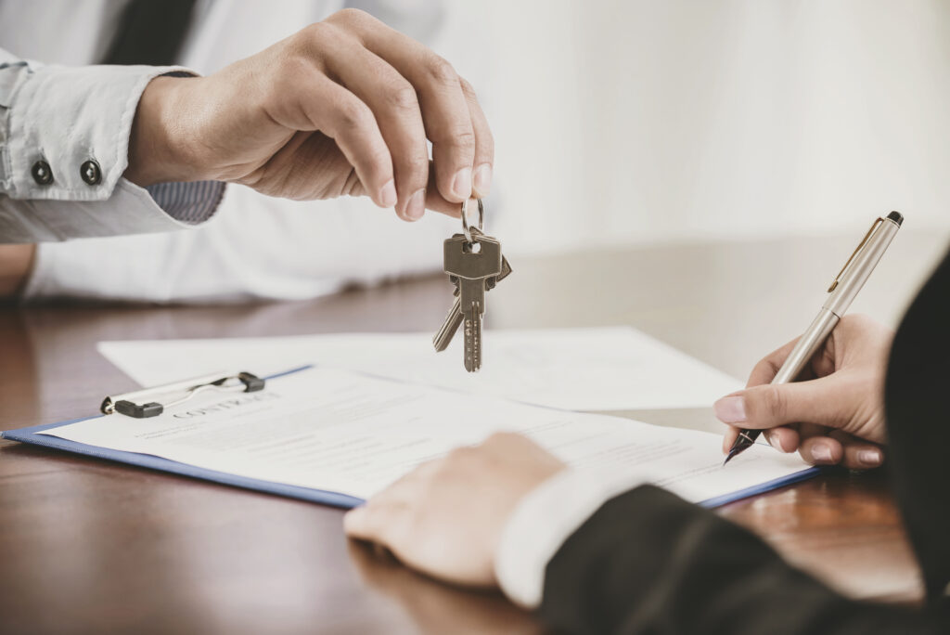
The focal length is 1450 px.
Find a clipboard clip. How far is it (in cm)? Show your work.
Pixel: (179, 388)
Endpoints: (99, 408), (261, 379)
Apparent size = √((261 - 99)² + (408 - 379)²) = 165 px
Physical size ≈ 8.2 cm
Distance = focal length · physical size / apparent size = 1450 · 8.2 / 165 = 72.1 cm
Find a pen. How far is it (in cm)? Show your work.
Pixel: (831, 309)
Endpoints: (725, 463), (896, 212)
Apparent size = √((896 - 725)² + (463 - 212)²) = 304 px
Physical size ≈ 14.0 cm
Distance = focal length · physical size / apparent size = 1450 · 14.0 / 304 = 66.8 cm
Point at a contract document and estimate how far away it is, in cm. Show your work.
Pixel: (397, 441)
Endpoints: (4, 435), (814, 470)
Apparent size = √((814 - 4)² + (470 - 435)²) = 811 px
Physical size ≈ 36.8 cm
Distance = focal length · physical size / apparent size = 1450 · 36.8 / 811 = 65.8 cm
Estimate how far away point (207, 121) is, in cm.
79.5
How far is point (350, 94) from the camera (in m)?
0.722
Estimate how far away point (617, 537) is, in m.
0.468
